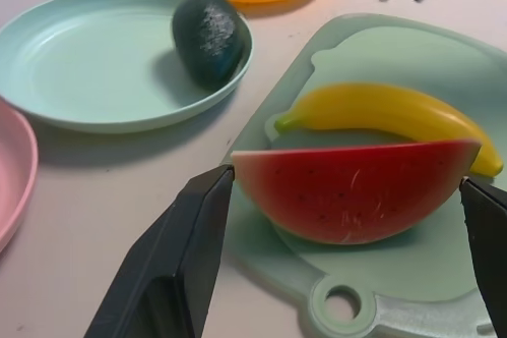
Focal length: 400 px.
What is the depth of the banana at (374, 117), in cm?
29.1
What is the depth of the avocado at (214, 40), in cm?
32.6
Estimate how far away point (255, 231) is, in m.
0.24
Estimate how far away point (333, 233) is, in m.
0.23
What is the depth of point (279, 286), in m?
0.22
